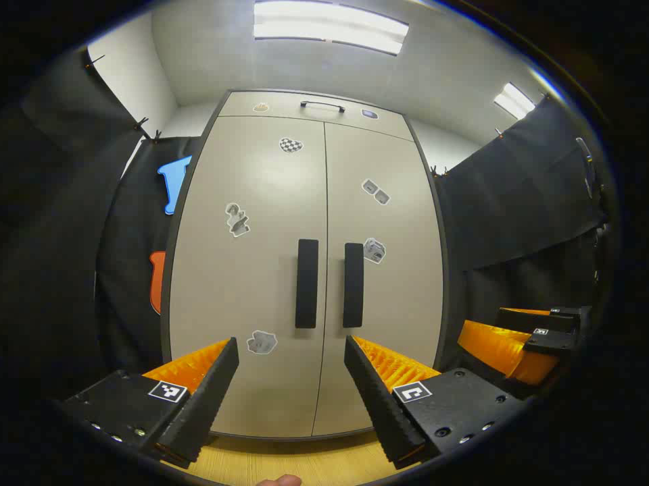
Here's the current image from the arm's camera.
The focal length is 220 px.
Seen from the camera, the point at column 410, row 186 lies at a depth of 16 in.
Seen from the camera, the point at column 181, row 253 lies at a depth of 10 in.
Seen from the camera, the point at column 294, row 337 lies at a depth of 11 in.
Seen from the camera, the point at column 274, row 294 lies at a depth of 11 in.
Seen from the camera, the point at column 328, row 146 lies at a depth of 15 in.
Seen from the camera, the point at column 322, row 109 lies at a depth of 16 in.
